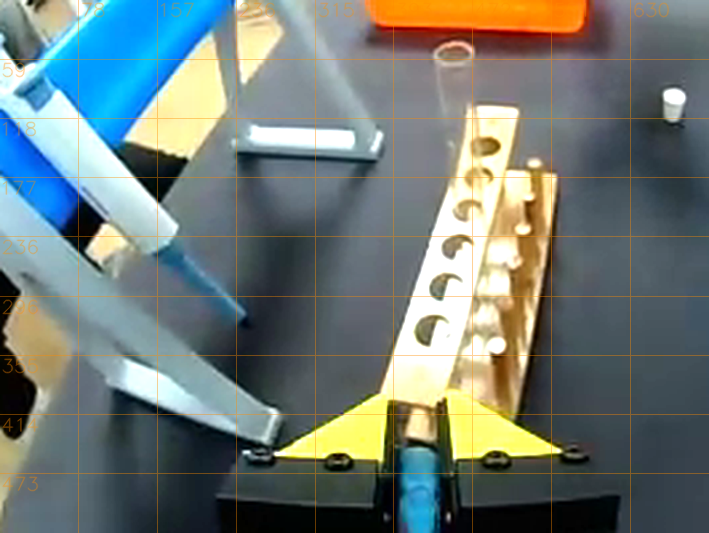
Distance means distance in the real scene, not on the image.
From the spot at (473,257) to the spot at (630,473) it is seven inches.
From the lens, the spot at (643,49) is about twenty-one inches away.
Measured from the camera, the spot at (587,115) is twenty inches away.
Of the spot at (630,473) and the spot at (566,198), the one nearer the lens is the spot at (630,473).
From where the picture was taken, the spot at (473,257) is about thirteen inches away.
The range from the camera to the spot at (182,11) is thirteen inches.
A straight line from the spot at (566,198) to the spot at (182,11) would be thirteen inches long.
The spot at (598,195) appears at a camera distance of seventeen inches.
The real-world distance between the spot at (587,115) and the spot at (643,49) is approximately five inches.
